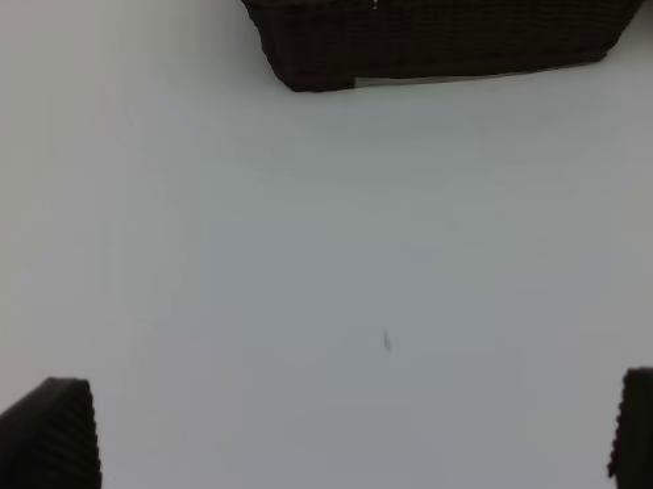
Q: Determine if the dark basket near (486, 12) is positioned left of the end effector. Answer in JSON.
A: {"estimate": false}
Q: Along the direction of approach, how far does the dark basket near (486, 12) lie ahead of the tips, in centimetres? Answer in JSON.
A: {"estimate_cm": 39.4}
